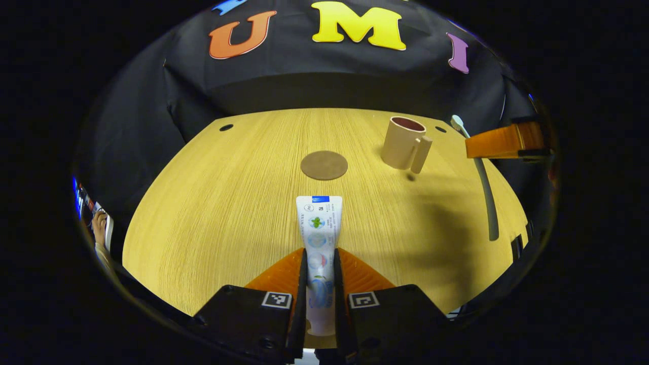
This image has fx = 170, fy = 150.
Tell me which of point (x=272, y=135) and point (x=263, y=95) sits nearer to the lens. -> Point (x=272, y=135).
What's the depth of point (x=324, y=260) in this frame, in cm? -> 12.9 centimetres.
How far away does point (x=320, y=300) sit from the point where this was shot, in cm? -> 11.0 centimetres.
At what distance from the camera does point (x=349, y=78) appear, in cm? -> 44.9 centimetres.
is the camera less than 20 centimetres away from point (x=308, y=228)
Return a boolean. -> True
camera to point (x=354, y=160) distance pls
Measure in cm. -> 32.4 centimetres.
Distance between point (x=320, y=300) and point (x=324, y=260) please
Measure in cm. -> 4.5 centimetres.
